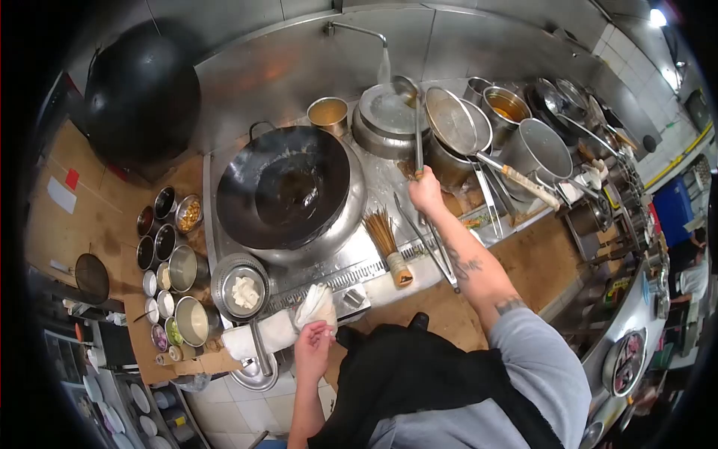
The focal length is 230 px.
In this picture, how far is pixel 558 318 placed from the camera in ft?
4.094

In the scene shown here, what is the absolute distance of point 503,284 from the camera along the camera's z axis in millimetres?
358

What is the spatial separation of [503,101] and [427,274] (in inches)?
31.04

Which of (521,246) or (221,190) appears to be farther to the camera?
(521,246)

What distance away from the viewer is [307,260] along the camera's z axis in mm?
758

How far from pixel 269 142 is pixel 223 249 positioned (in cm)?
43.8

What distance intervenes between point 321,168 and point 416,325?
1.088 metres

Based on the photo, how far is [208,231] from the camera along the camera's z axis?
28.83 inches

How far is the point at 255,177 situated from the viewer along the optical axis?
0.718 meters

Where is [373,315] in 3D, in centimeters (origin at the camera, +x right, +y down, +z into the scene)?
(-1.2, 58.7, 135.3)

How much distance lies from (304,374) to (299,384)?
0.035m

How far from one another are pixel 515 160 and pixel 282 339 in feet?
3.207

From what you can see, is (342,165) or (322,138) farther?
(322,138)

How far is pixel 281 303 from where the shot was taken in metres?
0.712

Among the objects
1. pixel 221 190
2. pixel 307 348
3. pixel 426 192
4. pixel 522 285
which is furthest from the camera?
pixel 522 285

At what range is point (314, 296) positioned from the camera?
600 millimetres

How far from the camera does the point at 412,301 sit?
1306 mm

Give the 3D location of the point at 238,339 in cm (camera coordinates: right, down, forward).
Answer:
(-43.2, 37.1, 55.7)

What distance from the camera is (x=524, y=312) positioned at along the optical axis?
278 millimetres

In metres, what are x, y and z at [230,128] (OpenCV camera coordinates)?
(-0.659, -0.423, 0.831)

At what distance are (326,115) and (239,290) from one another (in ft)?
2.448

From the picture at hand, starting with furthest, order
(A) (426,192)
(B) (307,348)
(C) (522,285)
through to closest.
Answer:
(C) (522,285) → (A) (426,192) → (B) (307,348)

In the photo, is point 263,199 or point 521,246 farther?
point 521,246
